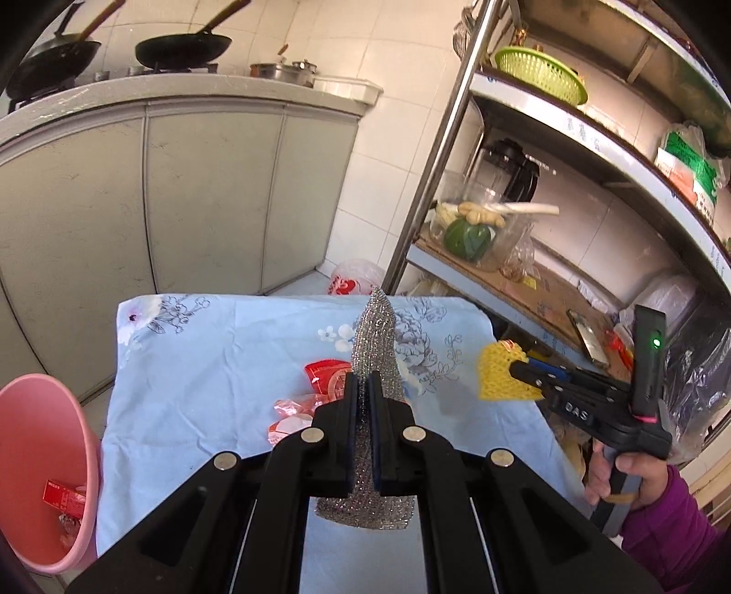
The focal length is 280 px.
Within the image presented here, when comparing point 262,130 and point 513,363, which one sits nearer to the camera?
point 513,363

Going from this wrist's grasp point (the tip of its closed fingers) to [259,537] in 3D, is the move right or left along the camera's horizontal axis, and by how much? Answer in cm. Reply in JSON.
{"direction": "left", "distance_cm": 2.1}

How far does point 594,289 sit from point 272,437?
0.95 m

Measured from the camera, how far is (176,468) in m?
0.17

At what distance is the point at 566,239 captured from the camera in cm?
69.9

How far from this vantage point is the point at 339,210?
1117 millimetres

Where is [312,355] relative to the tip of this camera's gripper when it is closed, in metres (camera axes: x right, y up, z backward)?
(-0.059, -0.016, -0.185)

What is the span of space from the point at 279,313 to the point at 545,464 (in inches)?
15.48

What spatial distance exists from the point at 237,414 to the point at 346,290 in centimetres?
76.4

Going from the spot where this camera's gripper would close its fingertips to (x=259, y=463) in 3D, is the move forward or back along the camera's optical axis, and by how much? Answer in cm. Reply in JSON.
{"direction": "back", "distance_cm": 5.9}

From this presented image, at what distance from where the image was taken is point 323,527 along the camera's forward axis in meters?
0.18

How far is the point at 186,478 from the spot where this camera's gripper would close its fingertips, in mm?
183

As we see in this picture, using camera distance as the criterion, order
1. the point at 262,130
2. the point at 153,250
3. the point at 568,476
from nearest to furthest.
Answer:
the point at 568,476, the point at 153,250, the point at 262,130

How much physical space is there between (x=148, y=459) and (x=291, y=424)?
13.9 cm

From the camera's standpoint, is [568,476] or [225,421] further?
[568,476]

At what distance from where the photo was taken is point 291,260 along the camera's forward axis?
1.05 metres

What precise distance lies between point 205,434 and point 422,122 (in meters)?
1.00

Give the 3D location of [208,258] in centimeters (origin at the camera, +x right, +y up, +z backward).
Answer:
(-43.6, 14.6, -69.6)

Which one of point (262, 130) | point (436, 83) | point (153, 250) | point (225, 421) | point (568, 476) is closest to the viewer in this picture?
point (225, 421)

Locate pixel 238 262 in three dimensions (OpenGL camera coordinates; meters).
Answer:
(-0.393, 0.151, -0.813)

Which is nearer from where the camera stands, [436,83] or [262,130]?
[262,130]

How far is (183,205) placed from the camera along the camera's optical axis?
536 mm

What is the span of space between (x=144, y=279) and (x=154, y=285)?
0.04 metres

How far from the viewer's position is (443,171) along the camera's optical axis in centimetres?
48.9

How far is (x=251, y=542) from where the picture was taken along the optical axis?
0.04 meters

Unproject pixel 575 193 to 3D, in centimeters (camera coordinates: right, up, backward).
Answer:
(64.1, 35.6, -61.9)

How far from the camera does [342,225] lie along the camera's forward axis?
1.15m
